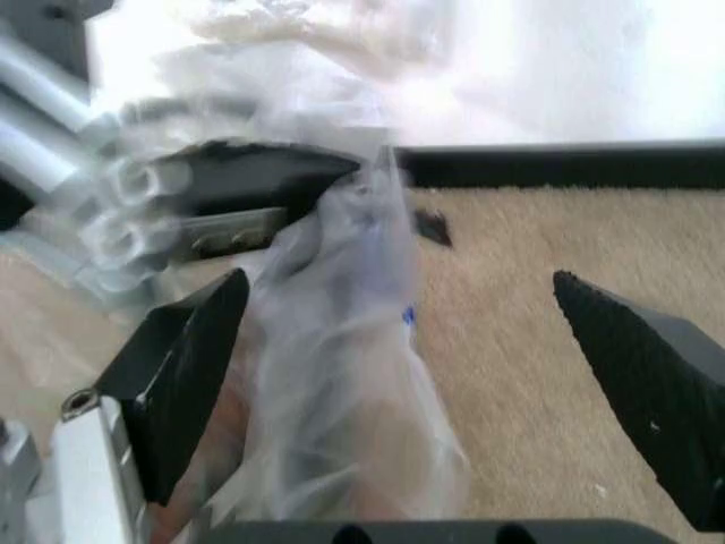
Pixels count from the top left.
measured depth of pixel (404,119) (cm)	48.1
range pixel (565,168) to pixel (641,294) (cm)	14.8
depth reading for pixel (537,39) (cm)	39.8
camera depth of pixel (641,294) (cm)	39.8
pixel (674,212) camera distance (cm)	44.6
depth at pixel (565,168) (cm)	47.4
